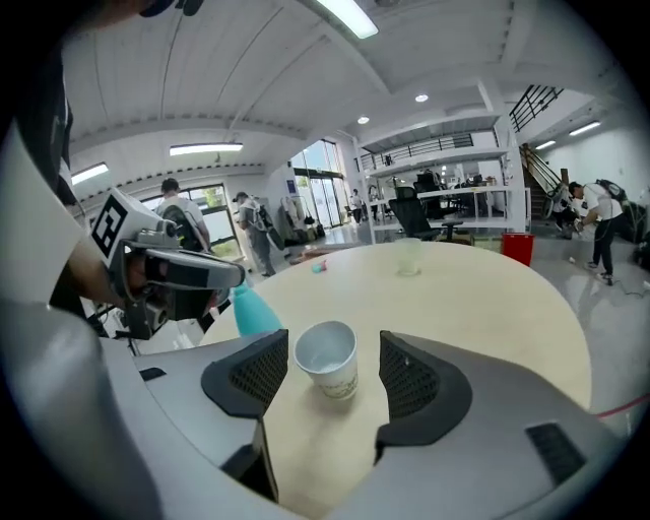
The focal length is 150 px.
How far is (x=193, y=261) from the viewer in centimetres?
11.7

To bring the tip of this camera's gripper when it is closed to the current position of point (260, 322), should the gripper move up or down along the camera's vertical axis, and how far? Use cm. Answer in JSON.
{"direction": "down", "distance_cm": 4.9}

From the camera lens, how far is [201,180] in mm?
2820

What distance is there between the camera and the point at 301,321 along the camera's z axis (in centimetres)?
33.7

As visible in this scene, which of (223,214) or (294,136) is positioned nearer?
(294,136)

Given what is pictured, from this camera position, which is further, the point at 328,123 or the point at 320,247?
the point at 320,247

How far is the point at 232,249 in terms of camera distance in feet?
12.239

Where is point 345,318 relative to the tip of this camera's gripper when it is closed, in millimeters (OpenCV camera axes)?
(36, 74, 210)

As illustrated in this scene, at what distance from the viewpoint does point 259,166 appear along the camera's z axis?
3.674 meters

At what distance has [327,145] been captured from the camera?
18.197 feet

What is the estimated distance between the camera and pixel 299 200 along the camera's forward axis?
469.2 centimetres

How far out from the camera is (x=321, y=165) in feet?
17.868

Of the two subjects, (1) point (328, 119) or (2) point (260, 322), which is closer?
(2) point (260, 322)

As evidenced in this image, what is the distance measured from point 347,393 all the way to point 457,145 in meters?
7.706

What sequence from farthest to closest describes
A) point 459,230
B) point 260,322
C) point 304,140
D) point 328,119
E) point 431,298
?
point 304,140 → point 328,119 → point 459,230 → point 431,298 → point 260,322

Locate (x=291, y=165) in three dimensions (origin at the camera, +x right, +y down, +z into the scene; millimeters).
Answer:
(-1336, -3128, 4528)

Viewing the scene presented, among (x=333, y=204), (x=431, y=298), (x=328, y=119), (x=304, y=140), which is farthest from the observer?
(x=333, y=204)

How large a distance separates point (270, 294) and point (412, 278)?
46.5 cm

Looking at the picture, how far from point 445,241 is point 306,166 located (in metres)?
5.204

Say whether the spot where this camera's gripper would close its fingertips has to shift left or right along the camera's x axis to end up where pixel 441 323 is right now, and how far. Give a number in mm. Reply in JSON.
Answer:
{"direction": "right", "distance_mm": 202}

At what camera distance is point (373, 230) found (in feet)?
6.903

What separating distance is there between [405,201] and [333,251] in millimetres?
1973

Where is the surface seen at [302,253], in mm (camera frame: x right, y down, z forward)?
(-750, -149, 3765)

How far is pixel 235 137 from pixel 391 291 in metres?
3.483

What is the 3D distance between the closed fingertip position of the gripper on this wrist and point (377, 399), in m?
0.140

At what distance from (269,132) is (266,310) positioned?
10.083ft

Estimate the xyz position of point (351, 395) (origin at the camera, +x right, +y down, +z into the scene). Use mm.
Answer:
(25, 174, 157)
